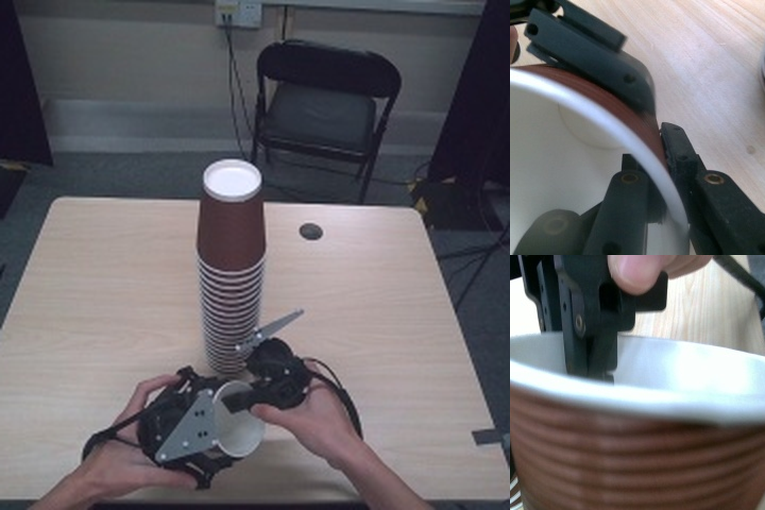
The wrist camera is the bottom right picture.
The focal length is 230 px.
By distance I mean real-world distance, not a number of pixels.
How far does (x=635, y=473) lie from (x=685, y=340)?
0.737 feet

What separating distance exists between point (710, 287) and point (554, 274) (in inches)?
9.46

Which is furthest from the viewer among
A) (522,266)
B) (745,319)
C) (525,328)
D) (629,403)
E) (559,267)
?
(525,328)

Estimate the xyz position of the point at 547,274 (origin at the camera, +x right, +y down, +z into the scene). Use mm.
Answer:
(-41, -49, 100)

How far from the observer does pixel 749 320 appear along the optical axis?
0.809 ft

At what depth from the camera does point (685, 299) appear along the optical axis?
0.294 meters

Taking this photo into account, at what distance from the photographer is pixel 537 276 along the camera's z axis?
0.106 metres

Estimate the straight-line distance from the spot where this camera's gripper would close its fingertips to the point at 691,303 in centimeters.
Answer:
21.3

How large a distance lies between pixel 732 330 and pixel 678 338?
53 mm

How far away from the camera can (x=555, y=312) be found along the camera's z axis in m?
0.107

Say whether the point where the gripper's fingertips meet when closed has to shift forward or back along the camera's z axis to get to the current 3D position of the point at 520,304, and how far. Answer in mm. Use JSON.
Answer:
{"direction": "forward", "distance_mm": 315}

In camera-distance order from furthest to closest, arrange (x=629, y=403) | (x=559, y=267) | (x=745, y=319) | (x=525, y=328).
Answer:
(x=525, y=328) → (x=745, y=319) → (x=559, y=267) → (x=629, y=403)

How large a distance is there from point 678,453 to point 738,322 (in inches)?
9.36

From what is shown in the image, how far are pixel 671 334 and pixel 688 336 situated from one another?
18mm

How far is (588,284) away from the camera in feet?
0.252

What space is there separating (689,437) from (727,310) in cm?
25.3

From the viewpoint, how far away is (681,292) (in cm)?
30.4

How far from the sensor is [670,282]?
1.063ft

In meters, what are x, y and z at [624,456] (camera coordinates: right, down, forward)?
(-0.003, 0.014, 0.042)

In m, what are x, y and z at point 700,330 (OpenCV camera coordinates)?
(0.067, -0.055, 0.256)

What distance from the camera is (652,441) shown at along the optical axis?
4.1 centimetres

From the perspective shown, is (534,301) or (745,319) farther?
(745,319)

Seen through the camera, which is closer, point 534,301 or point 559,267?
point 559,267

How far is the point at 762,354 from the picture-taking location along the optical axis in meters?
0.220

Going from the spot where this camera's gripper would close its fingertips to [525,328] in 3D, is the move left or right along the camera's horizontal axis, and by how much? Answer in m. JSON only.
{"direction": "left", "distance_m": 0.184}

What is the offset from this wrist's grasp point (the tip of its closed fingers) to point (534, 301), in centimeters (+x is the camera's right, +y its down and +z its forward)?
(-5.0, -4.9, 0.0)

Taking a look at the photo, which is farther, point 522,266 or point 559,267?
point 522,266
